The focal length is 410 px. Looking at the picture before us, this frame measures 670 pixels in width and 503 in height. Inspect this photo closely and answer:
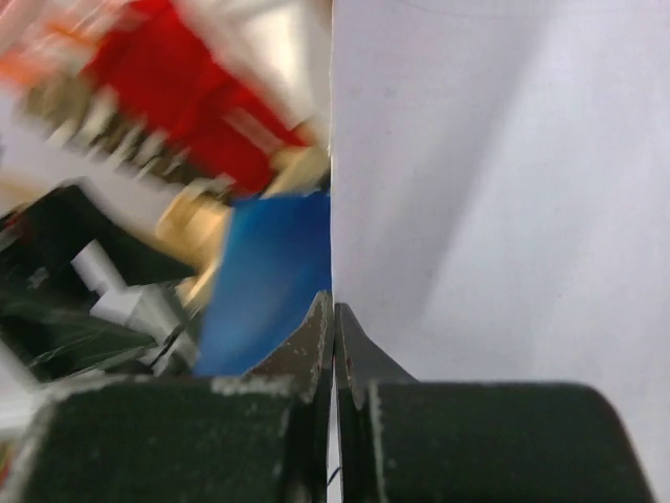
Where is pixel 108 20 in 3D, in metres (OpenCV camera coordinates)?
(-0.213, -0.217, 0.373)

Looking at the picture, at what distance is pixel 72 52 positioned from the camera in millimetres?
379

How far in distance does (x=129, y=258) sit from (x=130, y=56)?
19.7 centimetres

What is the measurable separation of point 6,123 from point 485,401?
0.78 m

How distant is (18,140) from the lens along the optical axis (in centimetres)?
60.8

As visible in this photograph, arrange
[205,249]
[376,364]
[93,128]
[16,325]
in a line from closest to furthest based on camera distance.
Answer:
[376,364] < [16,325] < [93,128] < [205,249]

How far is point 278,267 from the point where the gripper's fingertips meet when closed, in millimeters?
434

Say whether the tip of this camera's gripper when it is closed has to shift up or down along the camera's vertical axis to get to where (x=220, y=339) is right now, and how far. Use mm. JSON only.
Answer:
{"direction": "down", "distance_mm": 101}

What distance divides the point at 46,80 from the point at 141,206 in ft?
1.23

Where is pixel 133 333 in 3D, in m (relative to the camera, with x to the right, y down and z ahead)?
(-0.138, 0.052, 0.273)

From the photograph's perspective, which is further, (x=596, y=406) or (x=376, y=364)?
(x=376, y=364)

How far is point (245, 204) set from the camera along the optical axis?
0.64 metres

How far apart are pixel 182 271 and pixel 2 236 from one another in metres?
0.13

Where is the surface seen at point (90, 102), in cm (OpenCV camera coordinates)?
(-26.1, -16.1, 42.6)

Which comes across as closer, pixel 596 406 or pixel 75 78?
pixel 596 406

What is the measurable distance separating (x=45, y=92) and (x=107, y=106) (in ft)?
0.18

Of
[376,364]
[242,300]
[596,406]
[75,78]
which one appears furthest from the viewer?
[242,300]

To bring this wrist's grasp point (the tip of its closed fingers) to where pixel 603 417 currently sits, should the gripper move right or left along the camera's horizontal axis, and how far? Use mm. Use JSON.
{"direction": "right", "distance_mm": 23}

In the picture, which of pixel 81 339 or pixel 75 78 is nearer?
pixel 81 339

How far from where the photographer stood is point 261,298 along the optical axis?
574 millimetres

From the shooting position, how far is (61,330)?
264mm

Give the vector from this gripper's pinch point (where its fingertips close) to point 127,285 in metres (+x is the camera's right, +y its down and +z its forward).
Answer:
(-0.184, 0.007, 0.209)

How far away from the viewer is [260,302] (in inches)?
22.57

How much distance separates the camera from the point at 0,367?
0.25 meters

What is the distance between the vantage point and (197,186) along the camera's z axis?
584mm

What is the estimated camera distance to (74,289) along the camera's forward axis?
1.028ft

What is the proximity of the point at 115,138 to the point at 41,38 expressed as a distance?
0.12 metres
